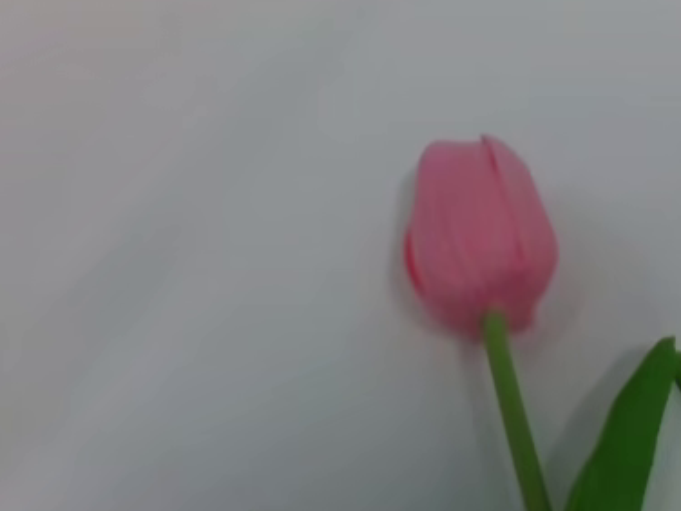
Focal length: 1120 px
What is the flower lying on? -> A plain white surface
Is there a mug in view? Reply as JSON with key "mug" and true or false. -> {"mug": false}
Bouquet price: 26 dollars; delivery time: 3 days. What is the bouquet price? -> 26 dollars
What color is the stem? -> Green
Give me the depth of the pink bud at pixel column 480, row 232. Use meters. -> From the lens, the pink bud at pixel column 480, row 232 is about 0.243 m away.
